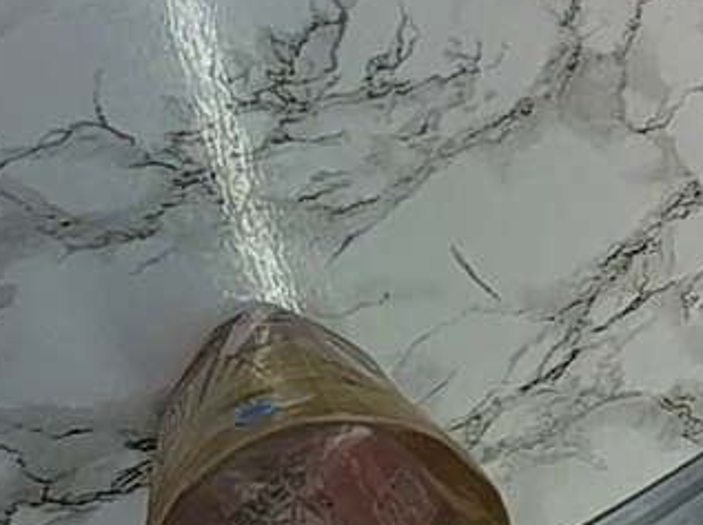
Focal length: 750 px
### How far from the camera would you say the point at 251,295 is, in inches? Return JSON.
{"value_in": 10.1}

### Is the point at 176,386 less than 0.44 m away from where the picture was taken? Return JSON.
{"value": true}

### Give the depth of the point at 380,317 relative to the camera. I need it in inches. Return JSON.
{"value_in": 10.6}

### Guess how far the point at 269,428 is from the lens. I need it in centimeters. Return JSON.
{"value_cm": 12.3}

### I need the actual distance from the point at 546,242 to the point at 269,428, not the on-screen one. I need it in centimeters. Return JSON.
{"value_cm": 19.3}

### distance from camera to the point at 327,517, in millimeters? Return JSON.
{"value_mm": 106}

